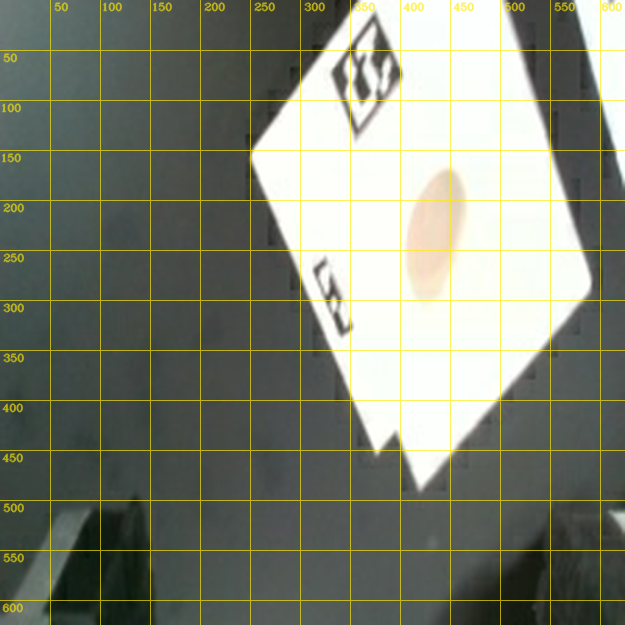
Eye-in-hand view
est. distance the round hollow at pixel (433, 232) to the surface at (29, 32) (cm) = 16.6
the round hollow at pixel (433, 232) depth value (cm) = 18.6
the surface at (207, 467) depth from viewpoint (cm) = 19.9
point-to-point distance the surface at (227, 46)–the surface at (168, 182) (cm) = 3.9
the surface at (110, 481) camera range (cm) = 19.8
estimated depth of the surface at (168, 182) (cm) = 17.9
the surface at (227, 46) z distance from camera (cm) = 17.2
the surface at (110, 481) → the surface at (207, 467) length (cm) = 4.4
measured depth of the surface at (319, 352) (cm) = 19.3
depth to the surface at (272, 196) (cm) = 18.1
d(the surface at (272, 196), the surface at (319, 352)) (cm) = 4.3
